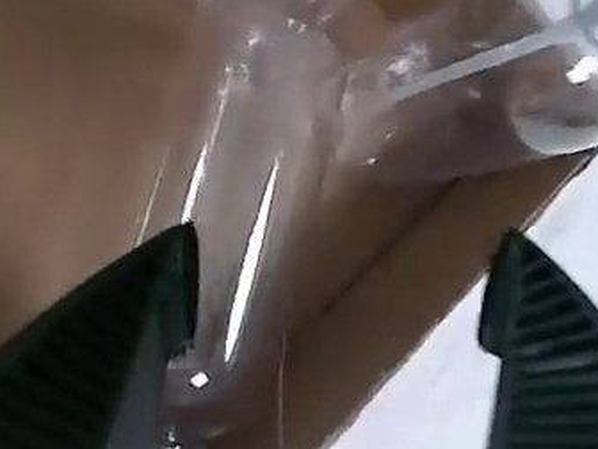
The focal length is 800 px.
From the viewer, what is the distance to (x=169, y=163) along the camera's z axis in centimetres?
22.1

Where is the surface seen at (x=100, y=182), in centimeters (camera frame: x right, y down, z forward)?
(-5.4, -1.1, 21.5)

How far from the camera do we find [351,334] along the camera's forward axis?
0.687ft

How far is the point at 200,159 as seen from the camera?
0.223 meters

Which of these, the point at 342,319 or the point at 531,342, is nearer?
the point at 531,342

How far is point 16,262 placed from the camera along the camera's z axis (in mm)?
206

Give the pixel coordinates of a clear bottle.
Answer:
[239, 209]

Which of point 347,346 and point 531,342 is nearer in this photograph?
point 531,342

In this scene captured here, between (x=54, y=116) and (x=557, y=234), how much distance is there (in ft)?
0.495

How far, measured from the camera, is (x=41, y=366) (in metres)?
0.100

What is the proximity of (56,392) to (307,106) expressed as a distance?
150mm

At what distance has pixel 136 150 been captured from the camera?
0.218 meters

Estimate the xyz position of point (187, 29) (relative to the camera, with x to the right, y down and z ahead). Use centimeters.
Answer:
(-3.2, -5.6, 22.8)

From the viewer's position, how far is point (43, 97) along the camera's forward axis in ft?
0.699

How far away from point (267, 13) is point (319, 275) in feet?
0.256

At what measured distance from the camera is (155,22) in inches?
8.87

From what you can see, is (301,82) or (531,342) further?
(301,82)
